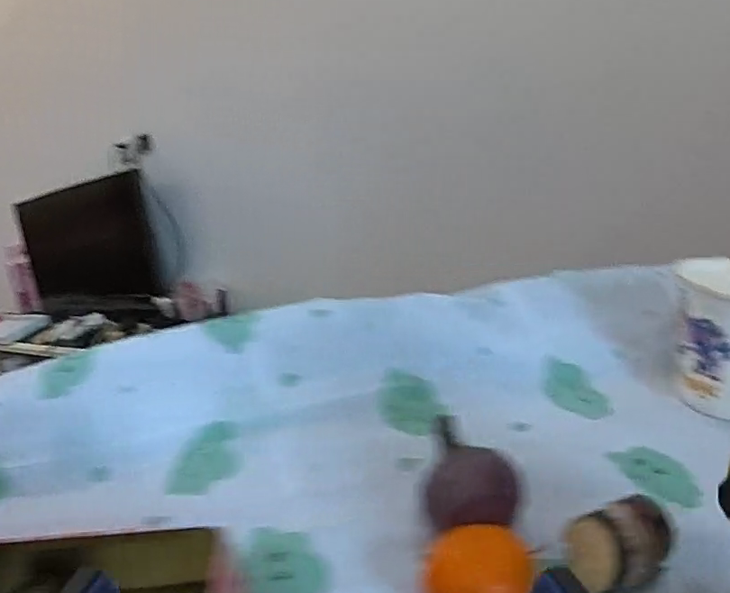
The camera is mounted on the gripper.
> Estimate the real-world distance between the point at column 433, row 338 and the point at column 73, row 92. Answer in a sentence.
distance from the point at column 433, row 338 to the point at column 73, row 92 is roughly 196 cm
> Camera-to-point at column 430, row 201 range? Answer in a sentence.
Along the camera's viewing axis, the point at column 430, row 201 is 138 cm out.
> I need to know which of the point at column 48, row 344 and the point at column 260, row 77 is farther from the camera. Answer in a sentence.
Measured from the camera, the farther of the point at column 48, row 344 and the point at column 260, row 77 is the point at column 48, row 344.
> What's the camera depth reading for the point at column 73, row 92? Answer in a sentence.
By my estimate, the point at column 73, row 92 is 178 cm from the camera.
